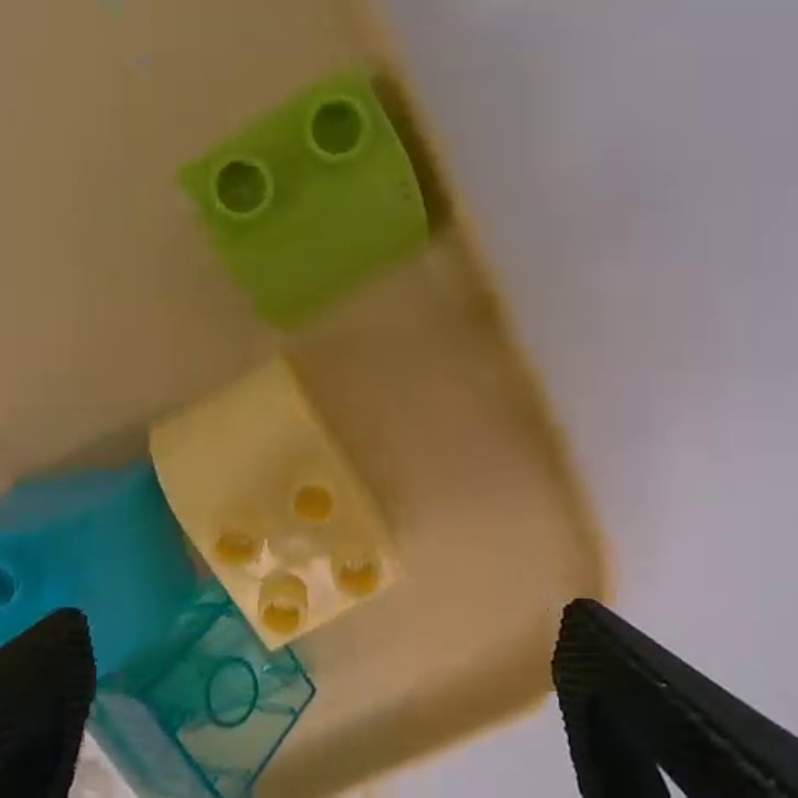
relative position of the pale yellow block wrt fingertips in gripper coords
Left 1.4 cm / up 0.6 cm / forward 3.3 cm

